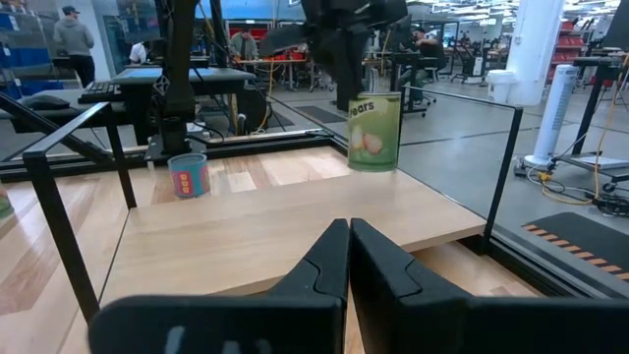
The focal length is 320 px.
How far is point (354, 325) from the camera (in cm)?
28.5
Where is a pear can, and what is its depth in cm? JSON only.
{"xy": [374, 131], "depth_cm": 42.3}
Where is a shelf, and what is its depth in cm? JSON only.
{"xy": [275, 221], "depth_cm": 36.9}
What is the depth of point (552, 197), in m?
2.62
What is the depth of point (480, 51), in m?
4.94
